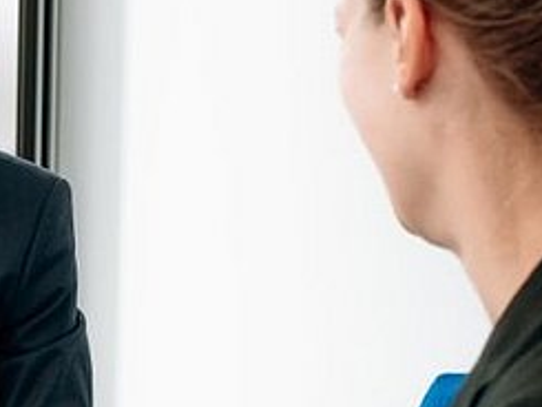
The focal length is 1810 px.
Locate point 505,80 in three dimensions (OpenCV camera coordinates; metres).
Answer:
(0.13, -0.07, 1.02)

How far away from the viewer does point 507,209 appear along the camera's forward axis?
3.41ft

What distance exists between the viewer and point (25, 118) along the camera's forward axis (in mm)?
4685

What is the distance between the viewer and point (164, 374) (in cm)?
464

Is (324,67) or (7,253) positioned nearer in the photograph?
(7,253)

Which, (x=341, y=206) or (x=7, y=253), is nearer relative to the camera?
(x=7, y=253)

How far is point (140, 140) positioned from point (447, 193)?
3.57 m

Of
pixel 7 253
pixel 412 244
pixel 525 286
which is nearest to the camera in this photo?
pixel 525 286

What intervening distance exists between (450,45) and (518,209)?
4.0 inches

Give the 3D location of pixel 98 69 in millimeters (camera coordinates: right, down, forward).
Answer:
(-446, -346, 4671)

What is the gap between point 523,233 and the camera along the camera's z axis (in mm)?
1034

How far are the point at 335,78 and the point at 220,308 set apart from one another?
684 mm

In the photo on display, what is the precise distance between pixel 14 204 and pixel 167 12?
2422 mm

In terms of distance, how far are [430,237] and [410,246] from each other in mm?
2997

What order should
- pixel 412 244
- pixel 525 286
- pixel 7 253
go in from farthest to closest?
1. pixel 412 244
2. pixel 7 253
3. pixel 525 286

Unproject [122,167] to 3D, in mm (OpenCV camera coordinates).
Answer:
(-382, -94, 4649)

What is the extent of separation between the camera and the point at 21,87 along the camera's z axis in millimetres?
4652

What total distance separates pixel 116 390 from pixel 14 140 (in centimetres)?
71

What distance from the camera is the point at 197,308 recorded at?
4.53 meters

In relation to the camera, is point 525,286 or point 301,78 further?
point 301,78

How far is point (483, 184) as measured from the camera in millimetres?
1039

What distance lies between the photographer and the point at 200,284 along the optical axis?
452 centimetres

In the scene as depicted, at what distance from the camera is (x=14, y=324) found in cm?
208
